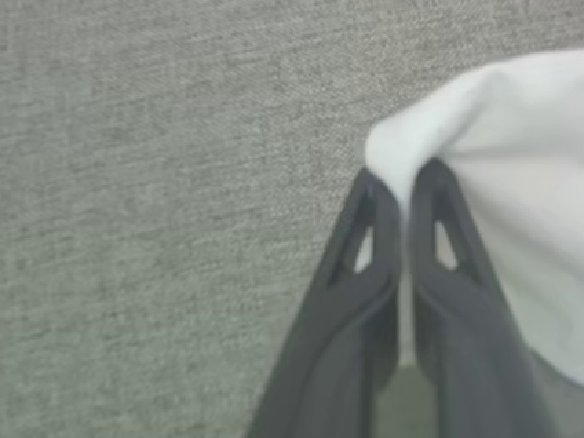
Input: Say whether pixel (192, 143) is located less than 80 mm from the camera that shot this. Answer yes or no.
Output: no
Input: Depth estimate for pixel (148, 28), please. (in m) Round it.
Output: 0.15 m
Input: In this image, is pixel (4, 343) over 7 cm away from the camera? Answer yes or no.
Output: yes
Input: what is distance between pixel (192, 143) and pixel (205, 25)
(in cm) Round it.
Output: 3 cm
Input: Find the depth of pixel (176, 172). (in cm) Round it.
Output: 14 cm
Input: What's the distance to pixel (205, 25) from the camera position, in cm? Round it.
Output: 15 cm
